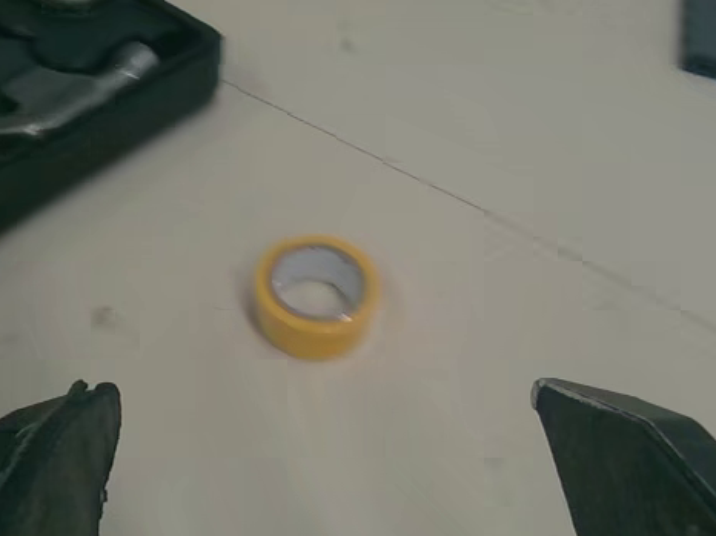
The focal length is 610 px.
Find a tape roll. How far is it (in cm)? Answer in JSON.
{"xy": [323, 258], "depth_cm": 22.9}
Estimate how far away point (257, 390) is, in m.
0.21
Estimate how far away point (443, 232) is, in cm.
25.2
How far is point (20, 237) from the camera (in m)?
0.23
